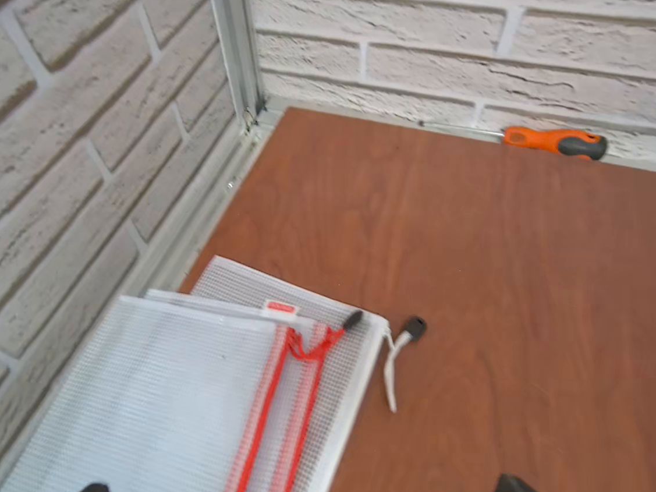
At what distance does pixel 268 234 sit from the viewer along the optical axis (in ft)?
1.27

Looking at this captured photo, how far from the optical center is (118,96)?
0.33 metres

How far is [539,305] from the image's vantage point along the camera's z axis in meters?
0.34

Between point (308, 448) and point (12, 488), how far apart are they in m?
0.21

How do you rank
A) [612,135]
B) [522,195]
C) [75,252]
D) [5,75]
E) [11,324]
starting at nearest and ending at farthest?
[5,75] < [11,324] < [75,252] < [522,195] < [612,135]

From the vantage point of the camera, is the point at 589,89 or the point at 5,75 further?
the point at 589,89

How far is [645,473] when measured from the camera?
0.859 feet

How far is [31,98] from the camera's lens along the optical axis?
26.4 cm

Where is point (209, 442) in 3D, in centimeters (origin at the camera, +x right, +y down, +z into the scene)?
(-8.6, 13.3, 27.3)

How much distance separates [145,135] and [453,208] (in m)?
0.31

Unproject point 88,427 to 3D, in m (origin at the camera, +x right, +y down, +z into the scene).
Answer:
(-0.181, 0.128, 0.280)

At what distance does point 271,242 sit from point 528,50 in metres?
0.33

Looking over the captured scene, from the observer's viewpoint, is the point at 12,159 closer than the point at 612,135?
Yes

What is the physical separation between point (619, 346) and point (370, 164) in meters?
0.27

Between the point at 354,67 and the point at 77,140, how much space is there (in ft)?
1.07

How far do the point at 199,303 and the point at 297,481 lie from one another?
6.35 inches

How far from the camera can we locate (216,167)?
0.46 meters

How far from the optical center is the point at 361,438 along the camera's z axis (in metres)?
0.28

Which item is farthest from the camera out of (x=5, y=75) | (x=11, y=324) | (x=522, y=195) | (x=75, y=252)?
(x=522, y=195)

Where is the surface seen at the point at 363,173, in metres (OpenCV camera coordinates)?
(0.038, -0.074, 0.437)

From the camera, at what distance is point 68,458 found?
269 mm

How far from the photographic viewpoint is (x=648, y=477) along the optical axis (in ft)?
0.85

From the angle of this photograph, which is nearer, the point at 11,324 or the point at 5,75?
the point at 5,75
